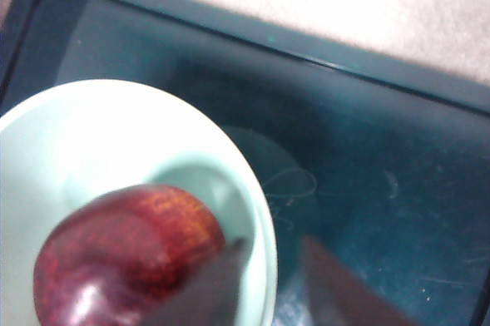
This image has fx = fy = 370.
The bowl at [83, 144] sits 9cm from the gripper's fingertips.
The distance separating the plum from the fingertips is 5cm.
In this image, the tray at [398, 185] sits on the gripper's right.
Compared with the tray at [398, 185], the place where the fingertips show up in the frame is lower.
